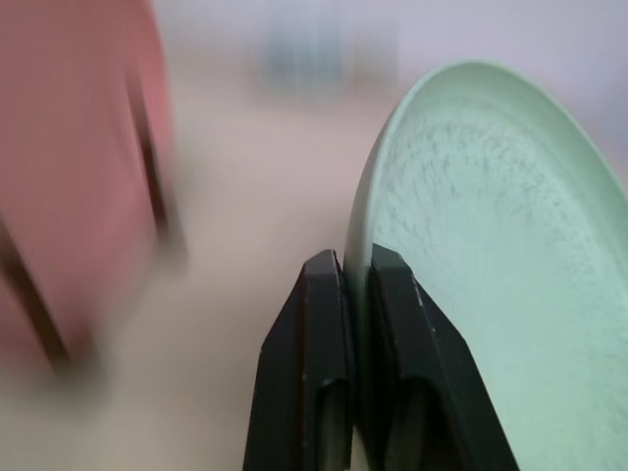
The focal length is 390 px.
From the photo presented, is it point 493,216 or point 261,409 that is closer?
point 261,409

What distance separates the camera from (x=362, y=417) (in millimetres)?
70

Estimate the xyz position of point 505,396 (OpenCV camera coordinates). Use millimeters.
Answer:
(65, 54, 127)

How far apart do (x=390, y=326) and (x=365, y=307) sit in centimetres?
1.0

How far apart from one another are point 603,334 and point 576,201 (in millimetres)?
65

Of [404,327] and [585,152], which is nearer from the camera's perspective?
[404,327]

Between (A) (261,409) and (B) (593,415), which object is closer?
(A) (261,409)

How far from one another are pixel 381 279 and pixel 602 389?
5.82 inches

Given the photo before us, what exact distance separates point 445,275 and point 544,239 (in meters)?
0.077

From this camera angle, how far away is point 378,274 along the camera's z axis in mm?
75

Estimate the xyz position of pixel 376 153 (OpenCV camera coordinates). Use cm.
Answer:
(1.7, -2.1, 9.7)

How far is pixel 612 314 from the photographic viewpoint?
7.12 inches

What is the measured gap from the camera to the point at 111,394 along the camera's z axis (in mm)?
162

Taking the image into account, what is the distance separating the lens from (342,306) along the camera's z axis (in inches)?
2.78

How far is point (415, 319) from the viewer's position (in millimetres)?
66

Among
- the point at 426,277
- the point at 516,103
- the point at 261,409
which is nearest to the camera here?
the point at 261,409

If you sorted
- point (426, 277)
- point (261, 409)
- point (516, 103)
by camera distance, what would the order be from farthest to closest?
1. point (516, 103)
2. point (426, 277)
3. point (261, 409)

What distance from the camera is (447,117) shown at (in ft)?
0.480

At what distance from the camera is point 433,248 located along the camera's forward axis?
0.420 ft

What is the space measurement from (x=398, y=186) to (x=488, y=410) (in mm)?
79

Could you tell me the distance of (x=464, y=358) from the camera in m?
0.064

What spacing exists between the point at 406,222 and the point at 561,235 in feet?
0.351

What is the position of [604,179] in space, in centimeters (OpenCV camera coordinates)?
(15.1, -2.9, 19.5)
